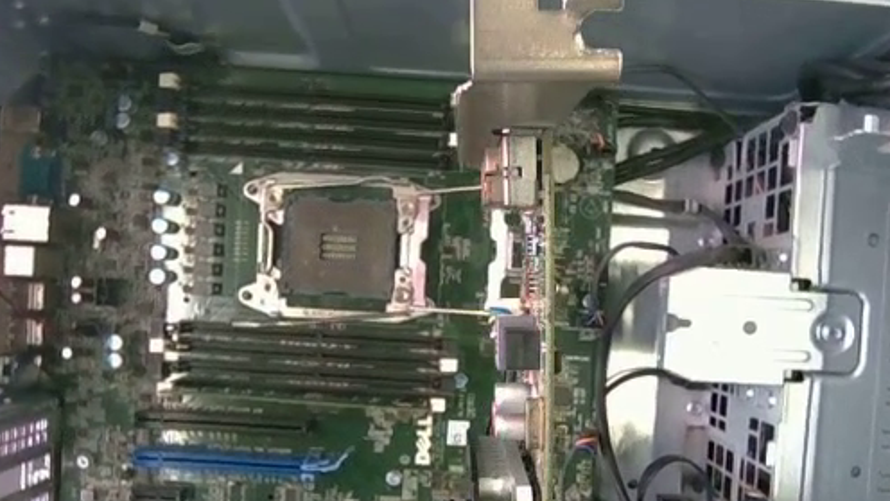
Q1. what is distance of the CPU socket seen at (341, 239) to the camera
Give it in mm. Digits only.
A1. 371

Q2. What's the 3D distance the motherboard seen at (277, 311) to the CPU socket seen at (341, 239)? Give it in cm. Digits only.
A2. 5.1

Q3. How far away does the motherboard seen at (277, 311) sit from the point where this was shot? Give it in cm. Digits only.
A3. 37.1

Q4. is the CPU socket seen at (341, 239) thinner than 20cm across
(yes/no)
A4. yes

